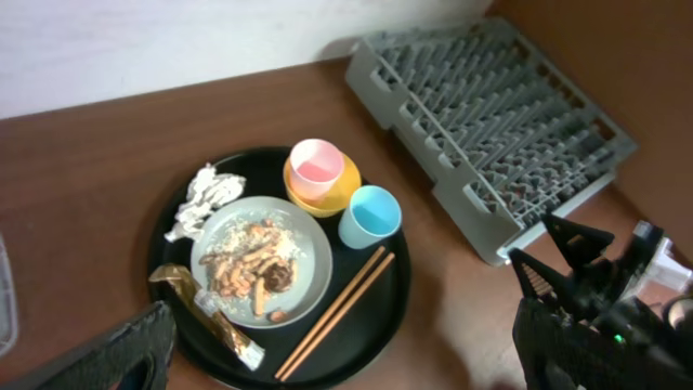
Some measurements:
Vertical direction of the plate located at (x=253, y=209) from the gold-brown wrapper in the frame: up
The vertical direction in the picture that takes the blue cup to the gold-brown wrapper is down.
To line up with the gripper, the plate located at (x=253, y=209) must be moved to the right in this image.
